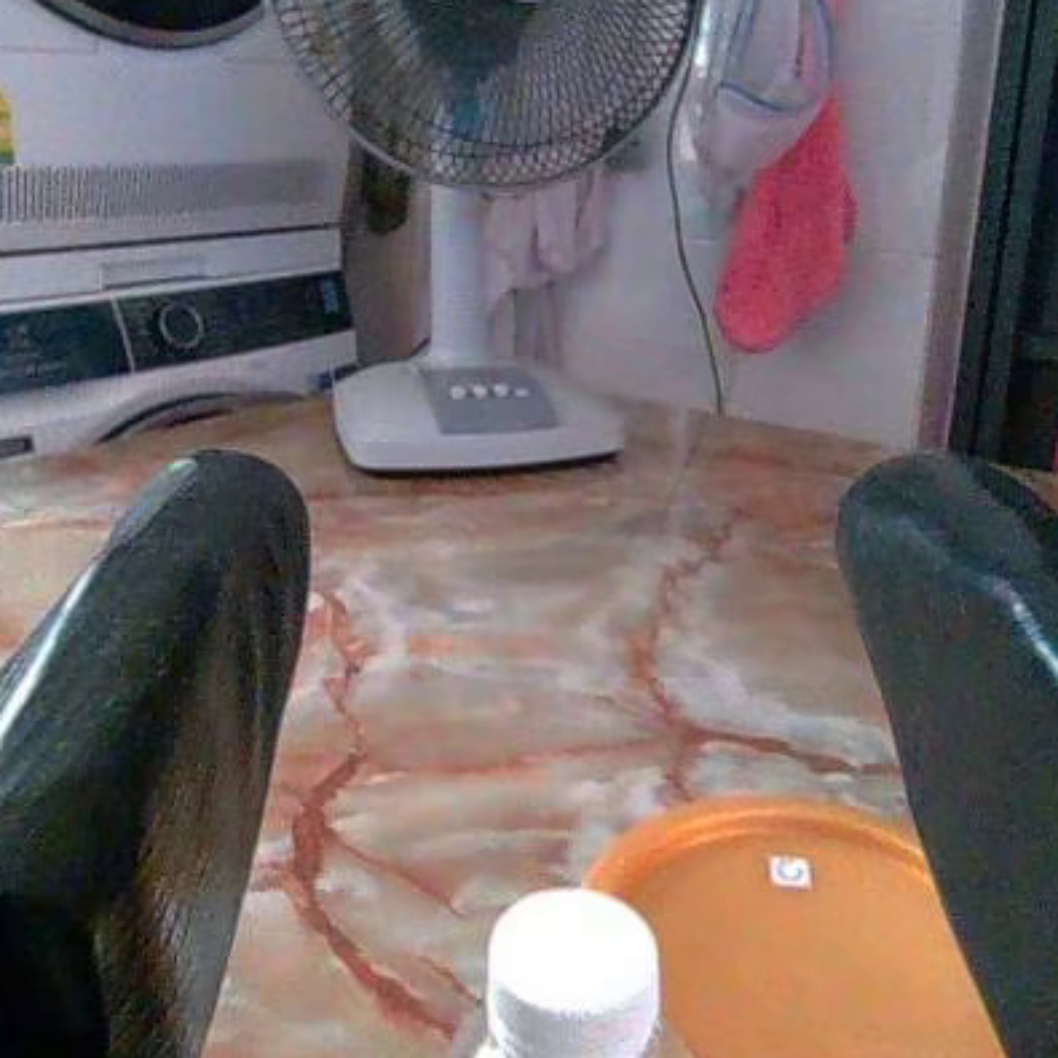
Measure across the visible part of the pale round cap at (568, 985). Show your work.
Real size: about 3.0 cm
Edge pixels: (488, 985), (657, 985)
Apparent size = 657 - 488 = 169 px
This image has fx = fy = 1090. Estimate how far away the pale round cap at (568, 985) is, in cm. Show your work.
Distance = focal length * real size / apparent size = 1090 * 3.0 / 169 = 19.3 cm
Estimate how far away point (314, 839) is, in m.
0.41
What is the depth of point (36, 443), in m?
1.02
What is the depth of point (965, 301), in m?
1.05
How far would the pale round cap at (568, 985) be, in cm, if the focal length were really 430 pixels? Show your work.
Distance = focal length * real size / apparent size = 430 * 3.0 / 169 = 7.6 cm
